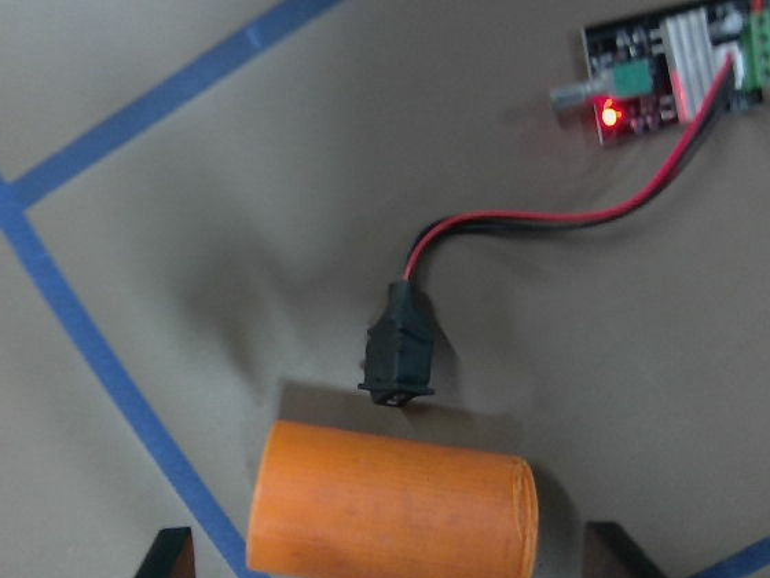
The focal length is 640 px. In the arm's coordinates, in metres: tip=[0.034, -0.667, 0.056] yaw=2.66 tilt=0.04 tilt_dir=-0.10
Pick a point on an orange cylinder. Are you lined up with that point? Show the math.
Orange cylinder: pixel (392, 512)
Where the gripper would land: (380, 499)
Error right in the picture ≈ 0.004 m
Error up in the picture ≈ -0.004 m
Picture right, in the arm's axes = (cos(yaw), sin(yaw)) = (cos(2.66), sin(2.66)) = (-0.886, 0.463)
Picture up, in the arm's axes = (-sin(yaw), cos(yaw)) = (-0.463, -0.886)
Move = error right × picture right + error up × picture up = 0.004 × (-0.886, 0.463) + (-0.004) × (-0.463, -0.886) = (-0.002, 0.005) m
New position = tip + move = (0.034, -0.667) + (-0.002, 0.005) = (0.032, -0.662) m
Length of the move = √((-0.002)² + 0.005²) = 0.005 m
Lined up (within 0.02 m)? 0.005 < 0.02, so yes
